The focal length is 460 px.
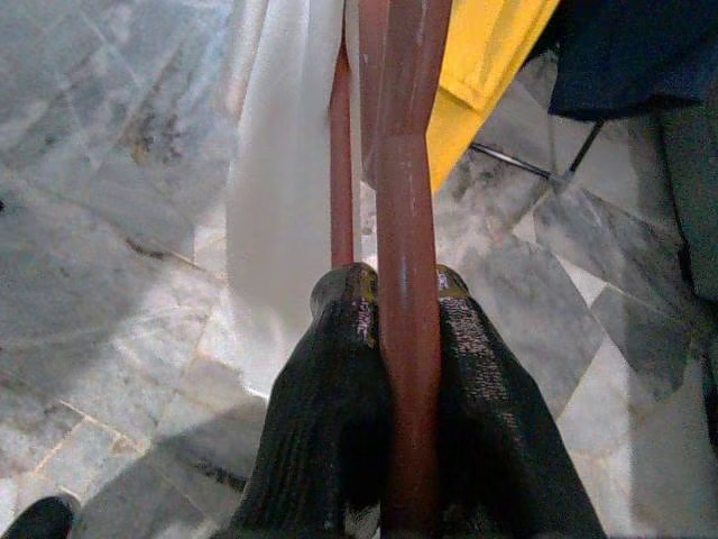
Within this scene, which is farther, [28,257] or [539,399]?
[28,257]

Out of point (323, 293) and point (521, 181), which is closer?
point (323, 293)

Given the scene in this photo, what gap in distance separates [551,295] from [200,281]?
2.396 feet

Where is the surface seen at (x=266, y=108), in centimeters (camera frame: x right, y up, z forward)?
(-3.9, 6.6, 18.9)

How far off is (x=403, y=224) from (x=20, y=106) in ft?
3.994

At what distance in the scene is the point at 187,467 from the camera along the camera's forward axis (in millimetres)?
670

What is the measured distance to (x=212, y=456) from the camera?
2.247ft

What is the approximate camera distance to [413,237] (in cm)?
7.0

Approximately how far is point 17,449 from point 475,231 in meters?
0.920

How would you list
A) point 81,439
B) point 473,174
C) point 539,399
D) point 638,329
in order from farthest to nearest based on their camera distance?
1. point 473,174
2. point 638,329
3. point 81,439
4. point 539,399

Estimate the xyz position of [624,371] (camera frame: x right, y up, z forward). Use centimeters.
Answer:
(54.2, -21.7, 91.8)

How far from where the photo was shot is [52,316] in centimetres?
74.8

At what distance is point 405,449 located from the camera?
6.1 centimetres

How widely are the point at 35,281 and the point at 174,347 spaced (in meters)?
0.273

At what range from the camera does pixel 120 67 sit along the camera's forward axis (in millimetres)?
1106

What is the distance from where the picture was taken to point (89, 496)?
0.625m

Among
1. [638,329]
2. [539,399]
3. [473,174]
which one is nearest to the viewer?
[539,399]

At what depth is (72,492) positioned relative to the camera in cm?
62.3

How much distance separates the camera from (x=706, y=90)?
474 mm

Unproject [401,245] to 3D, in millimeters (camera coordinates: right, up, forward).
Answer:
(6, 3, 69)

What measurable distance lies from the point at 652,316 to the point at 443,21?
45.31 inches

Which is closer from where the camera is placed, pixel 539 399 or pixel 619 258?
pixel 539 399

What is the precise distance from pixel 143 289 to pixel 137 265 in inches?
2.09
